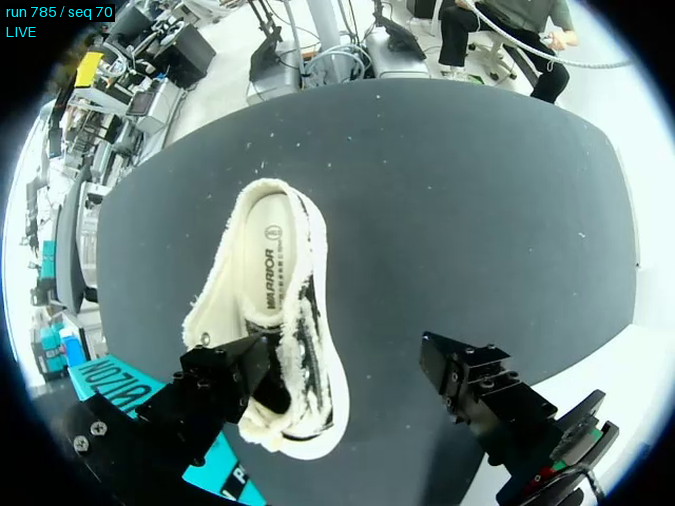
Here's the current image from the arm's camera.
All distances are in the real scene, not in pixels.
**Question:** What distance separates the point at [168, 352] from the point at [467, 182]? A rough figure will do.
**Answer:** About 433 mm.

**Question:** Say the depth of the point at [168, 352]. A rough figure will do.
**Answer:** About 229 mm.

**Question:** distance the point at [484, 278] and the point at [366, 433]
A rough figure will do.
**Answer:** About 205 mm.

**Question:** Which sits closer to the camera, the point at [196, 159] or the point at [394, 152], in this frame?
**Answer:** The point at [394, 152].

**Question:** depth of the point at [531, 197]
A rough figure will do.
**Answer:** About 170 mm.

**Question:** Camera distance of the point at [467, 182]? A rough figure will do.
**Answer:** About 182 mm.

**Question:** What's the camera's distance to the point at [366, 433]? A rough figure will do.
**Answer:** About 191 mm.

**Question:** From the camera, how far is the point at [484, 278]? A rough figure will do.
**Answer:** About 178 mm.

